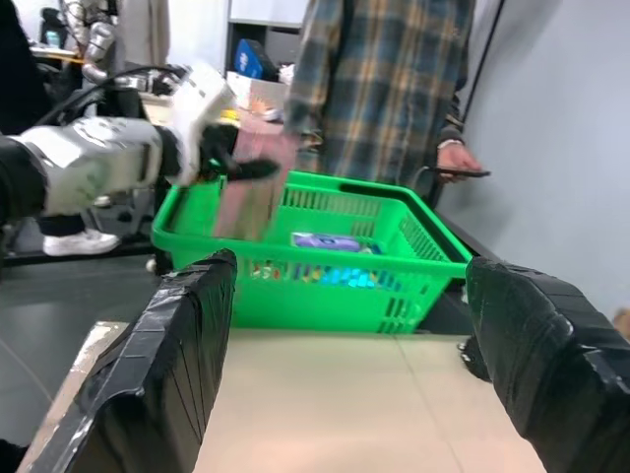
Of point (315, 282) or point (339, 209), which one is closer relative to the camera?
point (315, 282)

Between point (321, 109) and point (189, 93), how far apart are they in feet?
1.945

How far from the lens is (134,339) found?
0.203 feet

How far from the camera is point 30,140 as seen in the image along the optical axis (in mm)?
285

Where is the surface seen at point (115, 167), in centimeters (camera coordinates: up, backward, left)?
(6.0, -32.5, 16.5)

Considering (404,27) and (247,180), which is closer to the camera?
(247,180)

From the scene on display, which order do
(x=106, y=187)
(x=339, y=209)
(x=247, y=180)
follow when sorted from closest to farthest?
(x=106, y=187) → (x=247, y=180) → (x=339, y=209)

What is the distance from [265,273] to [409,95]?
65.5 centimetres

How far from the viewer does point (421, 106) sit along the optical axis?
37.36 inches

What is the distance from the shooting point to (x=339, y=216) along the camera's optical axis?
0.746 meters

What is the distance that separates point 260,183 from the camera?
1.510 ft

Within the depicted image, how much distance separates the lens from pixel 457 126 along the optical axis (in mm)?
1049

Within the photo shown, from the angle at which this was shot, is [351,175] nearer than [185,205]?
No

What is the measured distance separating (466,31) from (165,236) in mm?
939

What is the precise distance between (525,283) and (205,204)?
608mm

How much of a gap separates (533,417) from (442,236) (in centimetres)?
52.9

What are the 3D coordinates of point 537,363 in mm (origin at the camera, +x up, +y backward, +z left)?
(-22, -68, -41)

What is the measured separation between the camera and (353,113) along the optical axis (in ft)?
3.029

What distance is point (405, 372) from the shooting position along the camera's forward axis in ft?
1.552

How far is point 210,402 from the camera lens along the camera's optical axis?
8.1 centimetres

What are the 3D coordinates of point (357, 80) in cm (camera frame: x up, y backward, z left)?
(36.5, -89.1, -11.0)

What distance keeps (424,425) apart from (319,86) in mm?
733

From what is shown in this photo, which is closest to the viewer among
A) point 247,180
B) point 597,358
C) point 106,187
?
point 597,358
